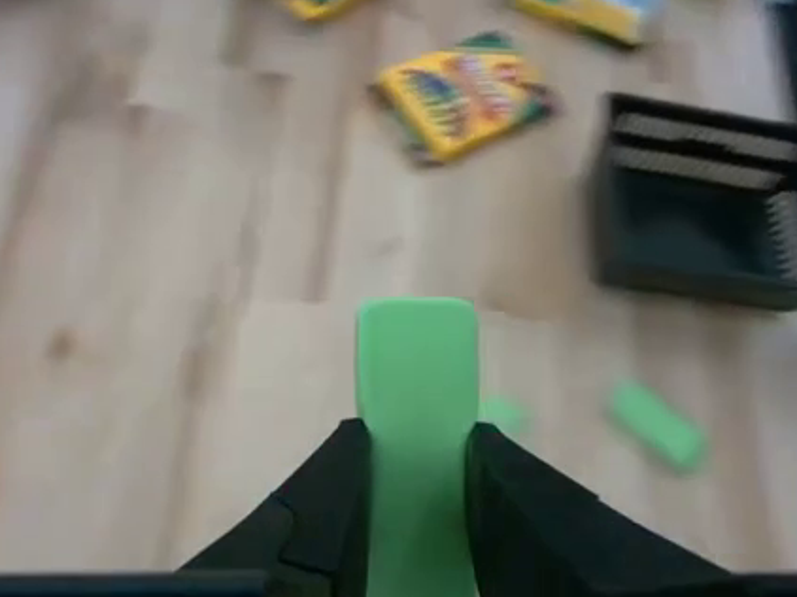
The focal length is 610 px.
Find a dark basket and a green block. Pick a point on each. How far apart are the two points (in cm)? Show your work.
Dark basket: at (720, 195), depth ≈ 40.5 cm
Green block: at (669, 435), depth ≈ 32.7 cm
Offset across the image ≈ 16.5 cm
Depth offset = 40.5 − 32.7 = 7.8 cm
Straight-line distance = √(offset across the image² + depth offset²) = √(16.5² + 7.8²) = 18.3 cm
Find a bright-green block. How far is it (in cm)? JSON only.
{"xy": [418, 333], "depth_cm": 10.7}
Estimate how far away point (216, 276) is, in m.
0.332
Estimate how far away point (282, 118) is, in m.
0.377
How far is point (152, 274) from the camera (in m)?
0.327
